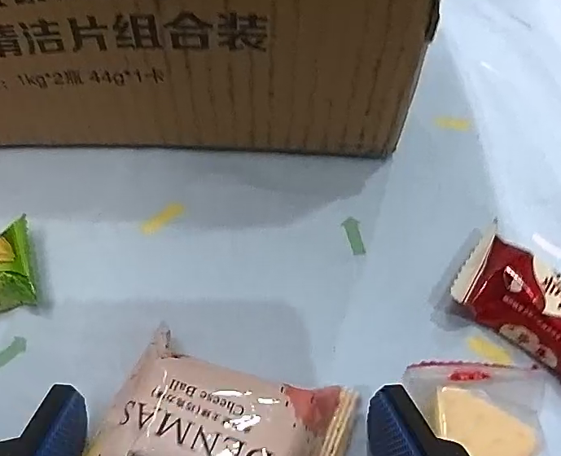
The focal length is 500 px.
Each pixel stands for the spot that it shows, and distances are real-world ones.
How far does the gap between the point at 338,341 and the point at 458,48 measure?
162 millimetres

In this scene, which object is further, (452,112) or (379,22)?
(452,112)

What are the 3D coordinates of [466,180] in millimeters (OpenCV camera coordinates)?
(69, -18, 175)

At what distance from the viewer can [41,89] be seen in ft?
0.487

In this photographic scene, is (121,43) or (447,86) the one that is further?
(447,86)

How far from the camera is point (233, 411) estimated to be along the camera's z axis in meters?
0.101

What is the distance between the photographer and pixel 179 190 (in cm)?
16.7

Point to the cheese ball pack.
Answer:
(220, 449)

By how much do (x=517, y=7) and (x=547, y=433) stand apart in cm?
23.6

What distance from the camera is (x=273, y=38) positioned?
13.4 centimetres

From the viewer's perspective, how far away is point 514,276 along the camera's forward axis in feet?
0.437

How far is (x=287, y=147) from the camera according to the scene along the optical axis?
0.568 ft

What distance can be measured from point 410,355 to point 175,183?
9.5 cm

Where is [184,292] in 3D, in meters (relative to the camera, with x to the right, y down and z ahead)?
(-0.028, 0.019, 0.145)

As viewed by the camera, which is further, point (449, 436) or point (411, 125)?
point (411, 125)

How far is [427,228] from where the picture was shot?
162 millimetres

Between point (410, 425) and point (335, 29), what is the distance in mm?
101

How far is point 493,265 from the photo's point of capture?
5.50 inches
